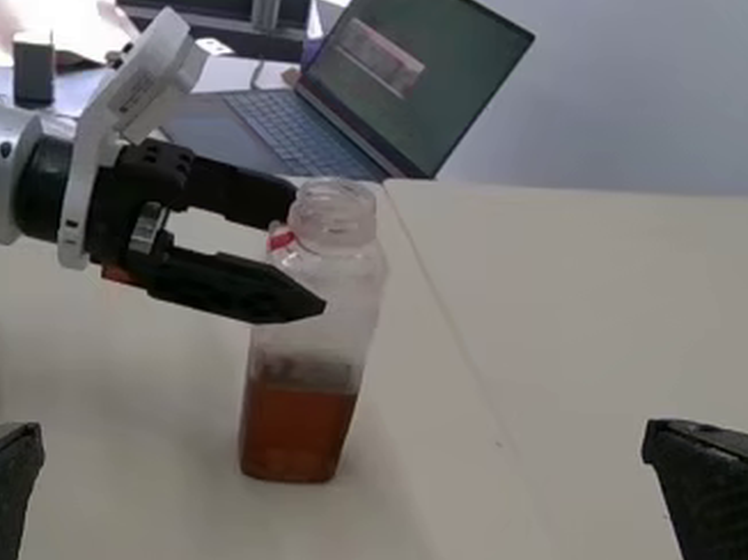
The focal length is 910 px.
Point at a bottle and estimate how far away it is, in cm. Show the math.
Position in the image: (304, 366)
Endpoints: (288, 481), (340, 183)
Size in pixels = sqrt((340 - 288)^2 + (481 - 183)^2) = 303 px
Actual size ≈ 14.4 cm
Depth = focal length * actual size / size in pixels = 910 * 14.4 / 303 = 43.2 cm
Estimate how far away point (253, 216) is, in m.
0.42
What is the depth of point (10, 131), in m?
0.38
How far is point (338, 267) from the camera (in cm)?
37.9
